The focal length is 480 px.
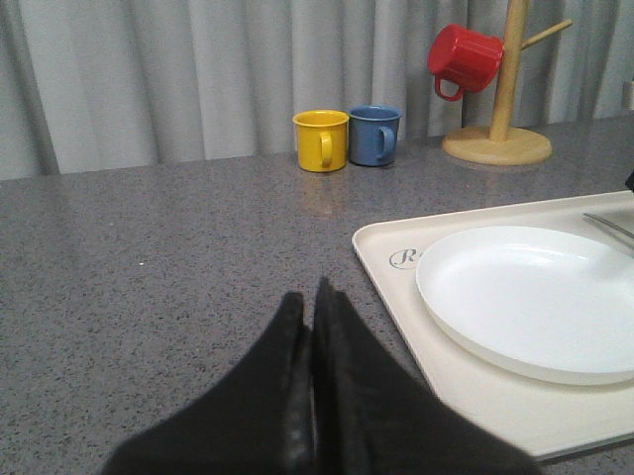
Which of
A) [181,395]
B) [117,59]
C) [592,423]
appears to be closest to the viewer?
[592,423]

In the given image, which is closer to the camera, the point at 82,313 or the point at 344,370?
the point at 344,370

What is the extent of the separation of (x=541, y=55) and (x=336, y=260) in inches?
21.99

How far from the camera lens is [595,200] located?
0.529 meters

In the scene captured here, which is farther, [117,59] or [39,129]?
[39,129]

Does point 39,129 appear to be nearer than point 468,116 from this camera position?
Yes

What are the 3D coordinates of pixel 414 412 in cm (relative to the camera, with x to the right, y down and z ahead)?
(1.4, 2.8, 6.9)

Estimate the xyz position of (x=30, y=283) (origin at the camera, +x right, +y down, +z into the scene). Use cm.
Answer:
(-25.6, 6.0, 43.5)

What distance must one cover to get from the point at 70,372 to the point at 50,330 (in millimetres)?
59

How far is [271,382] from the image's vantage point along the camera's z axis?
0.253 feet

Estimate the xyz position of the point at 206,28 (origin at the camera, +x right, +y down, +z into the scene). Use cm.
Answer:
(-14.6, -24.6, 64.1)

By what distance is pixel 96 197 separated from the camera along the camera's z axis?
23.77 inches

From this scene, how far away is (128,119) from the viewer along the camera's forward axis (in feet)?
2.189

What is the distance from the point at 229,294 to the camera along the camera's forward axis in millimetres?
408

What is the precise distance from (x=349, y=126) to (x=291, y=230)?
0.217 metres

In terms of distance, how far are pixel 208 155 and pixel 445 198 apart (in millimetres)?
350

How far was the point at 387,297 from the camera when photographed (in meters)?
0.395

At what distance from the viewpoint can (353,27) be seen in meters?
0.698

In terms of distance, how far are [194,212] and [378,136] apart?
25.9 cm

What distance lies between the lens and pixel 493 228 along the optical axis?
17.78 inches

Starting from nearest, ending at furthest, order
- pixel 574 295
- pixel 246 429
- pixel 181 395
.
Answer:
1. pixel 246 429
2. pixel 181 395
3. pixel 574 295

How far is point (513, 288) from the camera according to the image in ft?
1.302

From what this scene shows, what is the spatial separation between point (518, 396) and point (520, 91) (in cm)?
62.4
